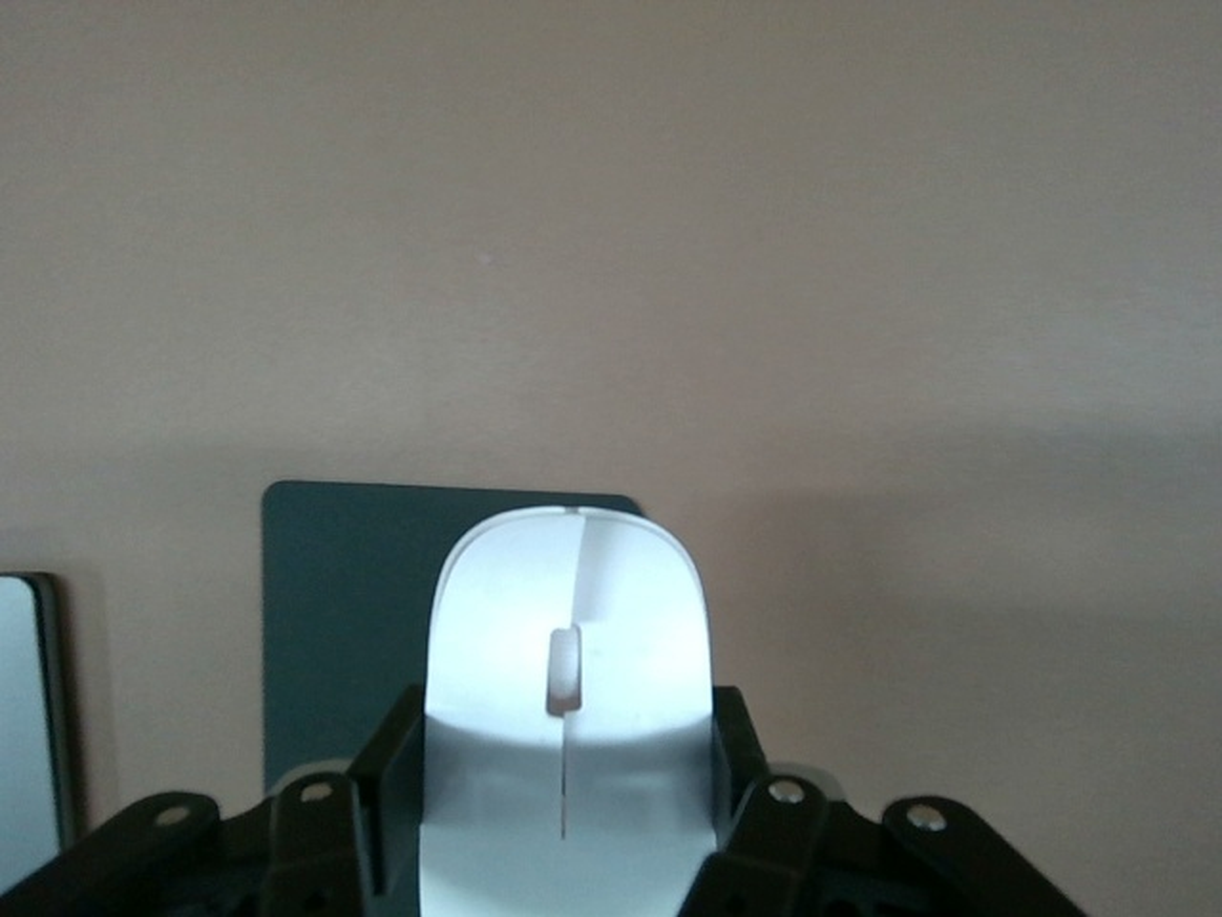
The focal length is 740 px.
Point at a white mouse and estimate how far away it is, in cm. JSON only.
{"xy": [569, 679], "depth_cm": 13.7}
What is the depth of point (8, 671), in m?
0.32
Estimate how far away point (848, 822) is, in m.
0.11
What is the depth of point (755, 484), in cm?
27.8
